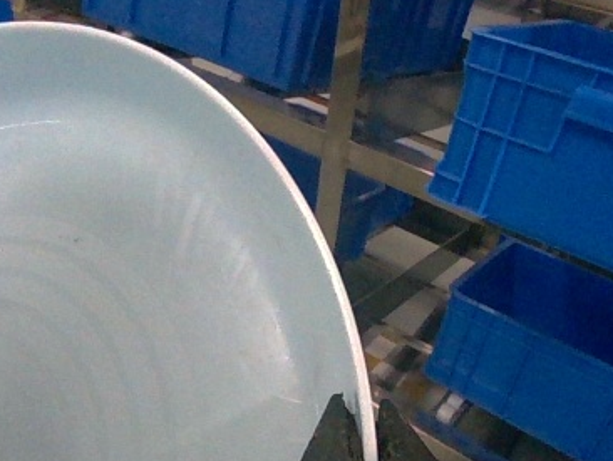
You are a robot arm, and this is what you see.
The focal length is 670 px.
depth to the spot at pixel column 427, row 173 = 80 centimeters
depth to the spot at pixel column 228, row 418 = 11 centimeters
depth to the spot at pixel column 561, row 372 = 96 centimeters
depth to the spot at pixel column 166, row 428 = 12 centimeters
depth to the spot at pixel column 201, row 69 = 99 centimeters
